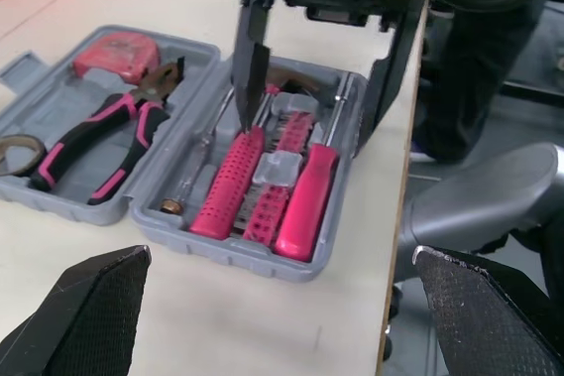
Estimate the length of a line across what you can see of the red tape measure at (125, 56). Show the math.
True size ~ 6.3 cm
Edges: (83, 51), (160, 61)
Apparent size = sqrt((160 - 83)**2 + (61 - 51)**2) = 78 px
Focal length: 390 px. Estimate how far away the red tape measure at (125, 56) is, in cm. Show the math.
Depth = focal length * true size / apparent size = 390 * 6.3 / 78 = 31.5 cm
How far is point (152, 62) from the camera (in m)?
0.326
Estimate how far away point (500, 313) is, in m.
0.070
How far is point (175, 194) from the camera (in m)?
0.242
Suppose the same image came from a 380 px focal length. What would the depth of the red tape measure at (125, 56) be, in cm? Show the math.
Depth = focal length * true size / apparent size = 380 * 6.3 / 78 = 30.7 cm
